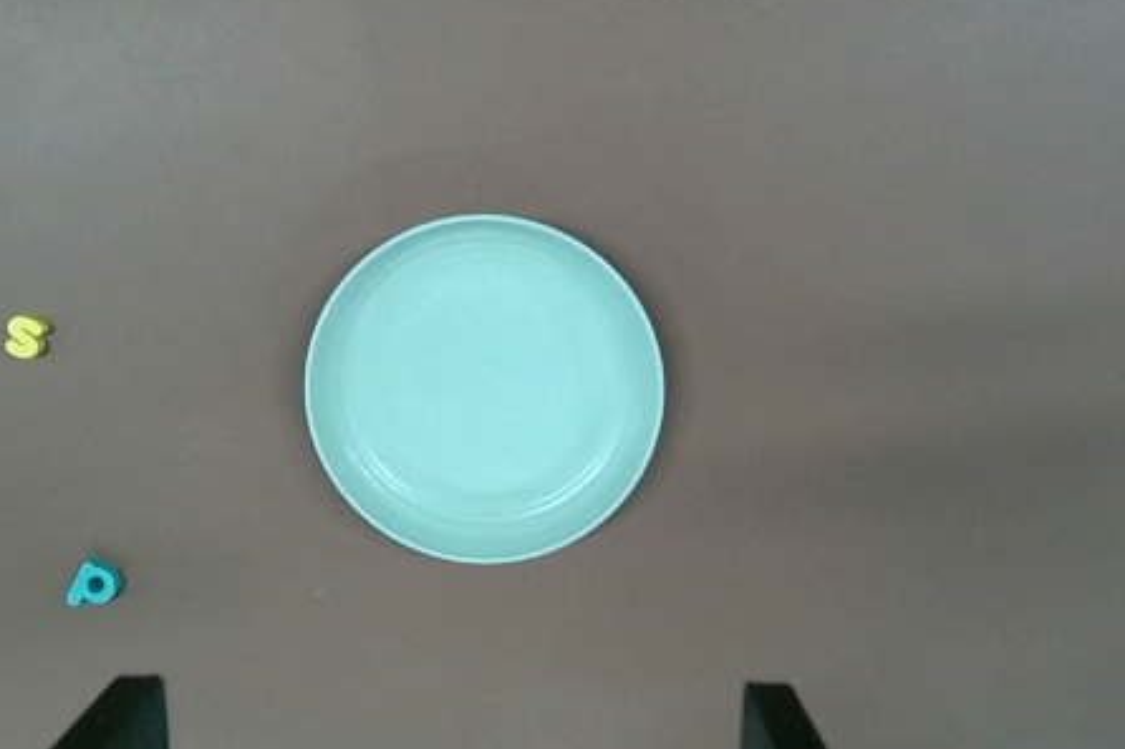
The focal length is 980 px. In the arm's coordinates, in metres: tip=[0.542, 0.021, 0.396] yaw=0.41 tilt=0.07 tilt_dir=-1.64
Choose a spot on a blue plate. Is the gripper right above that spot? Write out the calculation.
Blue plate: pixel (485, 359)
Where the gripper would land: (524, 331)
Error right in the picture ~ -0.022 m
Error up in the picture ~ -0.016 m
Picture right, in the arm's axes = (cos(yaw), sin(yaw)) = (cos(0.41), sin(0.41)) = (0.917, 0.399)
Picture up, in the arm's axes = (-sin(yaw), cos(yaw)) = (-0.399, 0.917)
Move = error right * picture right + error up * picture up = -0.022 * (0.917, 0.399) + (-0.016) * (-0.399, 0.917) = (-0.014, -0.023) m
Target = tip + move = (0.542, 0.021) + (-0.014, -0.023) = (0.528, -0.002) m
Length of the move = sqrt((-0.014)**2 + (-0.023)**2) = 0.027 m
Lined up (within 0.02 m)? 0.027 >= 0.02, so no
